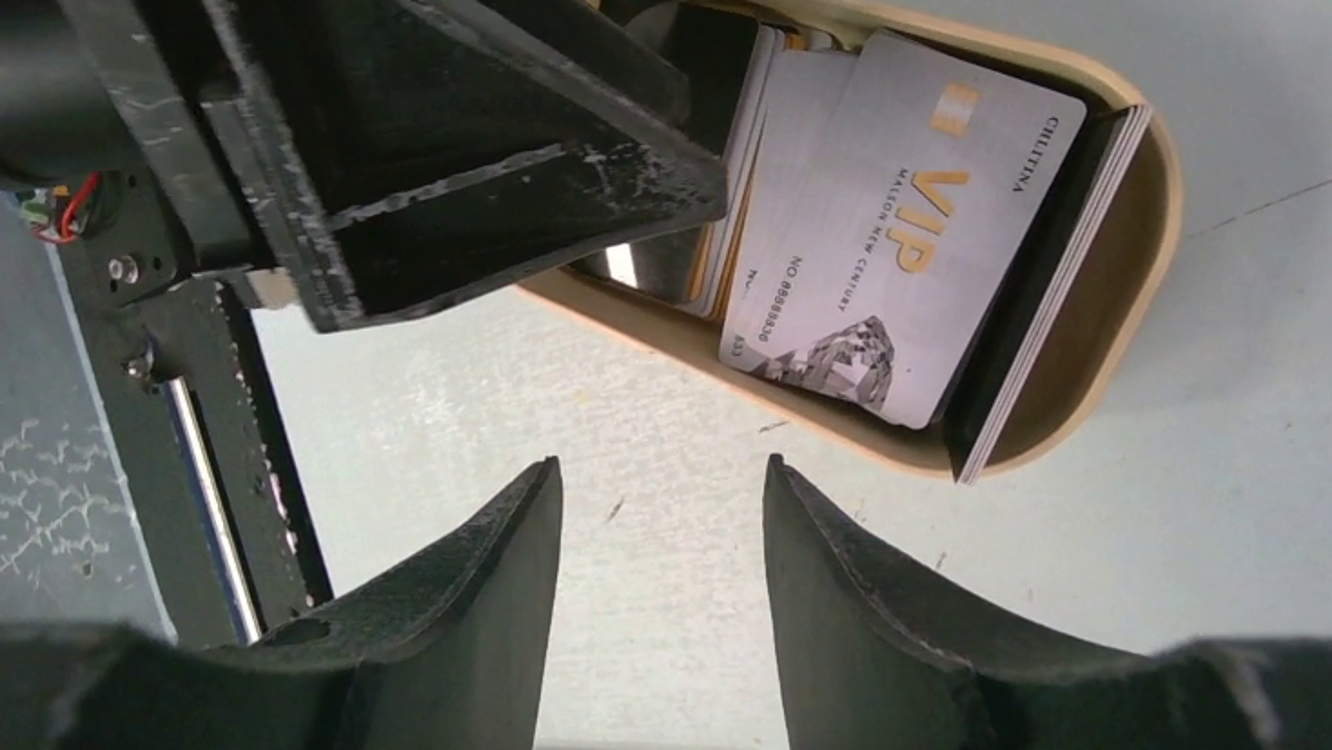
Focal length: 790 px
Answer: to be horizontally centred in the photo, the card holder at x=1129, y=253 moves left.
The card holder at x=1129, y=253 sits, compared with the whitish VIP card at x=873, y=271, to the right in the photo.
